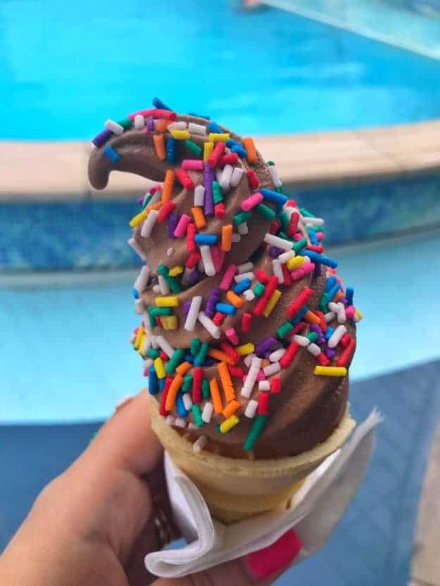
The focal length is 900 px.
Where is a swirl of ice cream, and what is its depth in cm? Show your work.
Position in the image: (229, 291)
Endpoints: (162, 108), (291, 454)
Size in pixels = √((291 − 162)² + (454 − 108)²) = 369 px
Physical size ≈ 9.7 cm
Distance = focal length × physical size / size in pixels = 900 × 9.7 / 369 = 23.7 cm
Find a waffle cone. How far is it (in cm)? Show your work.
Position in the image: (245, 475)
Endpoints: (173, 461), (339, 447)
Size in pixels = √((339 − 173)² + (461 − 447)²) = 167 px
Physical size ≈ 4.7 cm
Distance = focal length × physical size / size in pixels = 900 × 4.7 / 167 = 25.3 cm
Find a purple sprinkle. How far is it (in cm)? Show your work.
Position in the image: (208, 190)
Endpoints: (206, 162), (209, 215)
Size in pixels = √((209 − 206)² + (215 − 162)²) = 53 px
Physical size ≈ 1.4 cm
Distance = focal length × physical size / size in pixels = 900 × 1.4 / 53 = 23.8 cm
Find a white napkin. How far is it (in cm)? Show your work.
Position in the image: (272, 525)
Endpoints: (145, 559), (367, 466)
Size in pixels = √((367 − 145)² + (559 − 466)²) = 241 px
Physical size ≈ 7.3 cm
Distance = focal length × physical size / size in pixels = 900 × 7.3 / 241 = 27.3 cm
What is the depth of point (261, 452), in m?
0.245
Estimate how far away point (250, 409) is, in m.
0.229
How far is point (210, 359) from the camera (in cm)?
23.8
